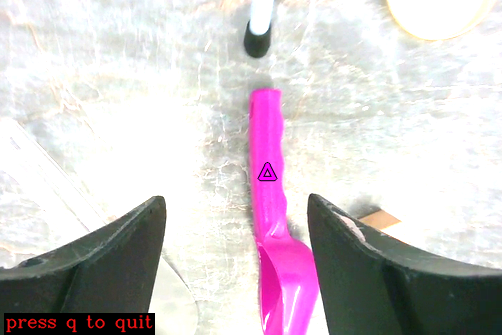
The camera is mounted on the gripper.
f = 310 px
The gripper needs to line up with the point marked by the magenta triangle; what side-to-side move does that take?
Right 2.3cm
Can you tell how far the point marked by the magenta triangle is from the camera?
22.8cm
